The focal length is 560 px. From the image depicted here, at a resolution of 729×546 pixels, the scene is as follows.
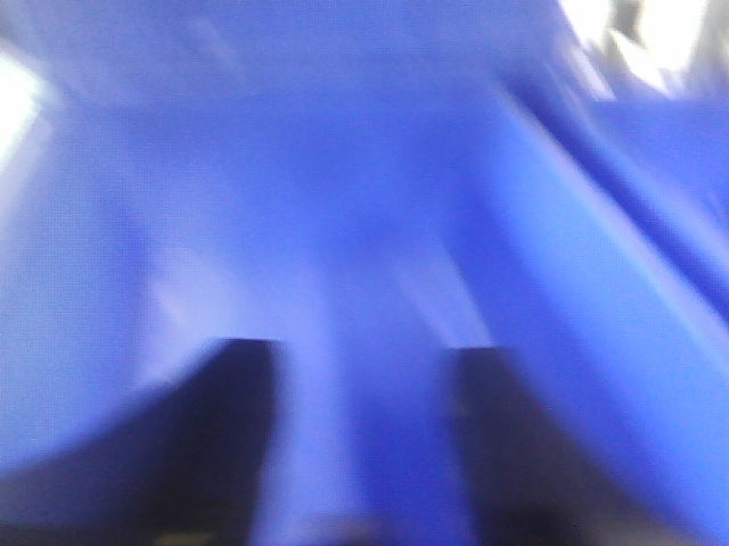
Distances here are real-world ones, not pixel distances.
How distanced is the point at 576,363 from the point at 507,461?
1.003ft

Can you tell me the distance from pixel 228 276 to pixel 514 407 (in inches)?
17.00

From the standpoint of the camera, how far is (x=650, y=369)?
0.949 feet

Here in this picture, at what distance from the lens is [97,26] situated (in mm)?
405

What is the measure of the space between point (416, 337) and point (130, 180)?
0.263m

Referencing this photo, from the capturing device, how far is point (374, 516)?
0.343m

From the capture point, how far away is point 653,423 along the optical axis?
288mm

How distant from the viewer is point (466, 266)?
508 mm

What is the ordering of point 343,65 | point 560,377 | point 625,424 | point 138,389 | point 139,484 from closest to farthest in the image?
point 139,484 < point 625,424 < point 560,377 < point 138,389 < point 343,65

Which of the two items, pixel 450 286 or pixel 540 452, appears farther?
pixel 450 286

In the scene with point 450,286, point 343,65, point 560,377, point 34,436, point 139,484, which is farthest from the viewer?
point 450,286

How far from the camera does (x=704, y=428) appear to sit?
0.833ft

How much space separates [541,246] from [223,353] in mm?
331

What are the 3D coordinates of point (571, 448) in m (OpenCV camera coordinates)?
(0.031, 0.028, 0.079)

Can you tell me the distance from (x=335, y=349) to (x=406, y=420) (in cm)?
8.3

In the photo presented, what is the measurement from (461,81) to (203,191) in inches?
9.19

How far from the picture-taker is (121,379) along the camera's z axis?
16.12 inches

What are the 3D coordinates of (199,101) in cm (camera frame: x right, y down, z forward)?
(-11.6, -11.1, 43.3)

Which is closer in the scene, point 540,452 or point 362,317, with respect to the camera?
point 540,452

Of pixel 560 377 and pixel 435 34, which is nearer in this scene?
pixel 560 377

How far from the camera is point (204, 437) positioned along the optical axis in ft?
0.278

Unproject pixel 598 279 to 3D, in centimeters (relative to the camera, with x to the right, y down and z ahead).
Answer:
(14.5, 1.9, 33.1)

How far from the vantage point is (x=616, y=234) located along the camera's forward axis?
1.033 feet
